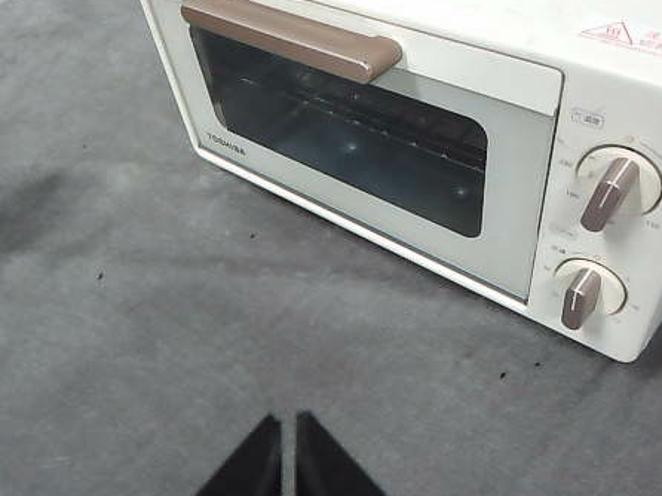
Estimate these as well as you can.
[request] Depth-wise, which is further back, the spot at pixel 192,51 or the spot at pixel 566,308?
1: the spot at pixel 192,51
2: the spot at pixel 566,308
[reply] 1
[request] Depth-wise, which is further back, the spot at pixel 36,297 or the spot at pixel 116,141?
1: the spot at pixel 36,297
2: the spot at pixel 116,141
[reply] 2
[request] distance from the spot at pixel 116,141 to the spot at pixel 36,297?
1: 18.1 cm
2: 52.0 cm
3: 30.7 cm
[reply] 1
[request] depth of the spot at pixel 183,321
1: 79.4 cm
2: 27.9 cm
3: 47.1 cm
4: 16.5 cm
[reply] 3
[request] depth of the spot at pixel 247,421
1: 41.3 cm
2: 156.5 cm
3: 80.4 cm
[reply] 1
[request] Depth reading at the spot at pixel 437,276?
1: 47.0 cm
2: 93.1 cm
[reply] 1
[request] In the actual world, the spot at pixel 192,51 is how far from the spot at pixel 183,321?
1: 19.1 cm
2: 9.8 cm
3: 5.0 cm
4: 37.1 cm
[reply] 1
